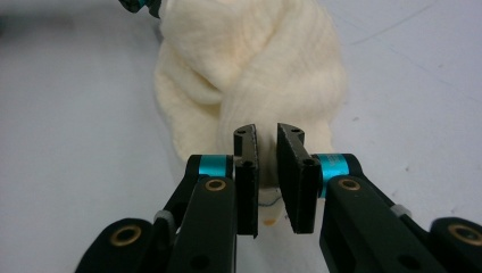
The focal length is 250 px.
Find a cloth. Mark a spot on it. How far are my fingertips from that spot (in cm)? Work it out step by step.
Where the fingertips would meet: at (260, 150), depth ≈ 11.2 cm
Cloth: at (256, 68), depth ≈ 15.0 cm
Ahead = object depth - fingertip depth = 15.0 - 11.2 = 3.8 cm
Right of the fingertips ≈ 0.1 cm
Down from the fingertips ≈ -4.7 cm
Straight-line distance = √(ahead² + right² + down²) = √(3.8² + 0.1² + (-4.7)²) = 6.0 cm
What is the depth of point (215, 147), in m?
0.145
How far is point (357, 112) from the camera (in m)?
0.166
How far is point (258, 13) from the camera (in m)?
0.165
